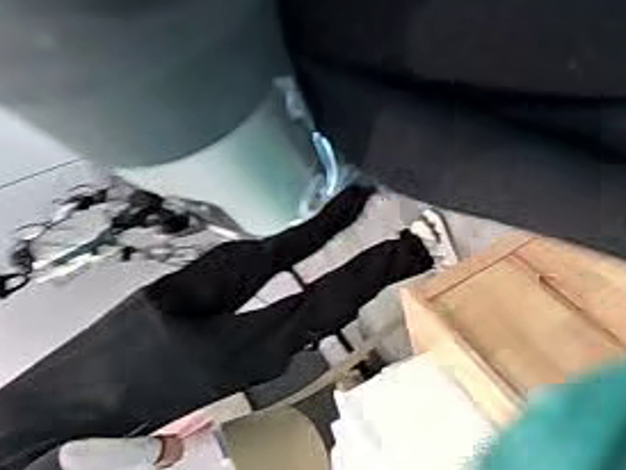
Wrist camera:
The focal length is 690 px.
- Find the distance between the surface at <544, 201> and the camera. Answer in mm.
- Estimated at 72 mm.
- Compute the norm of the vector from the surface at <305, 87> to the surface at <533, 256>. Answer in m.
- Looks like 0.909 m.
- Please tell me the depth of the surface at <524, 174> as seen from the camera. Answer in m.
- Its depth is about 0.072 m.
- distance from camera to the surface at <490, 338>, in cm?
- 86.0 cm or so.
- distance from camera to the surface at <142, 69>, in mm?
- It's about 66 mm away.
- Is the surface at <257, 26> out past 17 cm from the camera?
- No.
